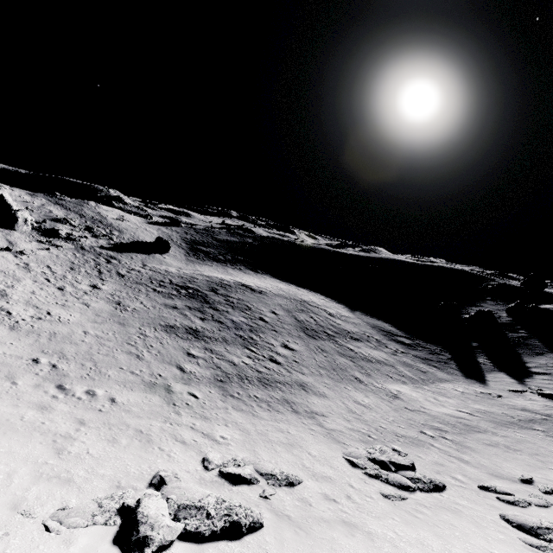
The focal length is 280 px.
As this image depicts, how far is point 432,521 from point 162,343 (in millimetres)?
17307

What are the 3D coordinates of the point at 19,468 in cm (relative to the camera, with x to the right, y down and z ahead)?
(-665, 498, 716)

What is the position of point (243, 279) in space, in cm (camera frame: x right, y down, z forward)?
(-549, 50, 4559)

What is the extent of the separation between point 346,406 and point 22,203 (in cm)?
5166

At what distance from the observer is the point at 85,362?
49.0ft

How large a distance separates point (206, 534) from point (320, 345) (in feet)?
67.4

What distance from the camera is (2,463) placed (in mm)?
7156

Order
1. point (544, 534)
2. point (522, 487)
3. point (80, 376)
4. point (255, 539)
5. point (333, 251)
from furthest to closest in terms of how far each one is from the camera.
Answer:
point (333, 251) → point (80, 376) → point (522, 487) → point (544, 534) → point (255, 539)

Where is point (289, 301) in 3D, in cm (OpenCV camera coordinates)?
(170, 335, 3759)

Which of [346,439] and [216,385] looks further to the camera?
[216,385]

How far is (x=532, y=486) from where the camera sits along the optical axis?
11.2m

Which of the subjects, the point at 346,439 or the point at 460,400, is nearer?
the point at 346,439

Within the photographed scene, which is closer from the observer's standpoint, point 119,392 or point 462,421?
point 119,392

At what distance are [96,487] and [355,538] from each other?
697cm

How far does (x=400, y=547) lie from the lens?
7129 millimetres

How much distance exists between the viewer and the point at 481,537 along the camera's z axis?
7918mm

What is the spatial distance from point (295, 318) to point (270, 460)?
21113 millimetres

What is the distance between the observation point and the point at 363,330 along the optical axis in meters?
33.7

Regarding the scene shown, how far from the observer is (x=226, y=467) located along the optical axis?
31.4 ft

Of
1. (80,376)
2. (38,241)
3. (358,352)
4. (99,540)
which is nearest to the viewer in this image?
(99,540)

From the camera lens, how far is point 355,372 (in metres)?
22.6

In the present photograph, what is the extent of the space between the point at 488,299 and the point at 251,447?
166ft

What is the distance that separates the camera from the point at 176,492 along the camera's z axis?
755 cm
